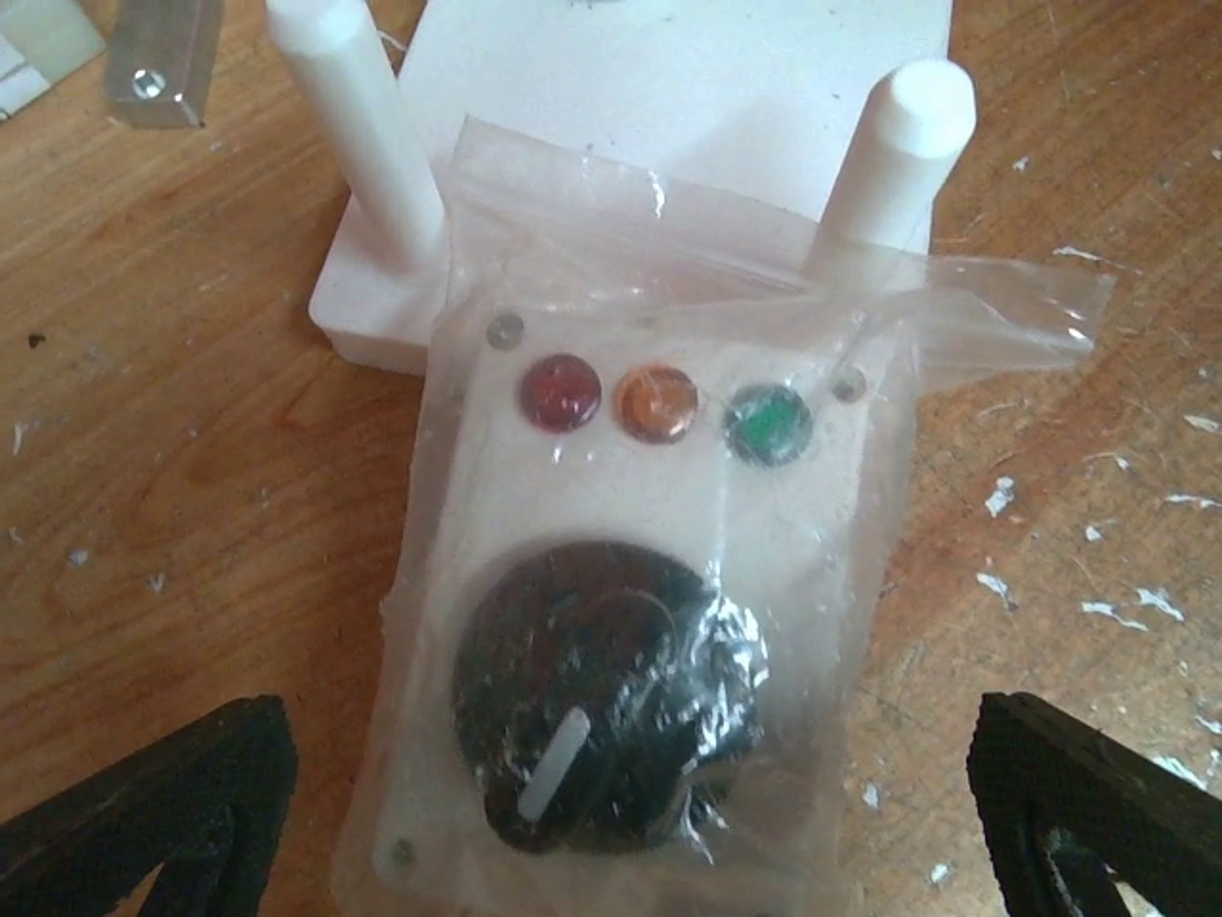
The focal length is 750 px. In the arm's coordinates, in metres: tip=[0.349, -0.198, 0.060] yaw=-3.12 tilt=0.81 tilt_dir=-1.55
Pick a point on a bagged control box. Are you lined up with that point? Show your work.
Bagged control box: pixel (631, 574)
Where the gripper would land if lowered vertically: (629, 729)
Offset right in the picture ≈ 0.001 m
Offset up in the picture ≈ 0.018 m
Picture right, in the arm's axes = (cos(yaw), sin(yaw)) = (cos(-3.12), sin(-3.12)) = (-1.000, -0.022)
Picture up, in the arm's axes = (-sin(yaw), cos(yaw)) = (0.022, -1.000)
Move = offset right × picture right + offset up × picture up = 0.001 × (-1.000, -0.022) + 0.018 × (0.022, -1.000) = (-0.001, -0.018) m
New position = tip + move = (0.349, -0.198) + (-0.001, -0.018) = (0.348, -0.216) m
Length of the move = √((-0.001)² + (-0.018)²) = 0.018 m
Lined up (within 0.02 m)? 0.018 < 0.02, so yes
